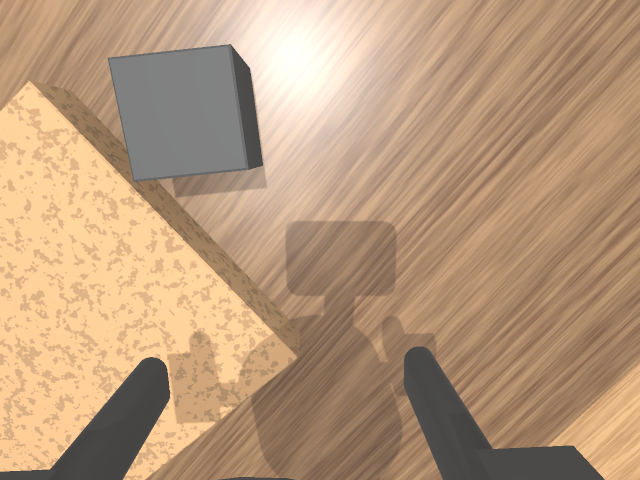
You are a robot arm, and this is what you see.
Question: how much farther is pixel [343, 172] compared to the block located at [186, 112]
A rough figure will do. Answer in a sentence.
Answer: Depth difference is 5 cm.

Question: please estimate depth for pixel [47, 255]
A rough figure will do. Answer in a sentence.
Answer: I'd estimate 18 cm.

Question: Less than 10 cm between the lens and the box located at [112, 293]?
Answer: no

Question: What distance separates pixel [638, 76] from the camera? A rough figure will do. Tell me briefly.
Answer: Maybe 19 cm.

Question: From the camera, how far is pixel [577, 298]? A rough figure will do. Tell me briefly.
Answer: Around 22 cm.

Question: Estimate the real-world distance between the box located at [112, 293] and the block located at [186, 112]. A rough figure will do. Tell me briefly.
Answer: 9 cm or so.

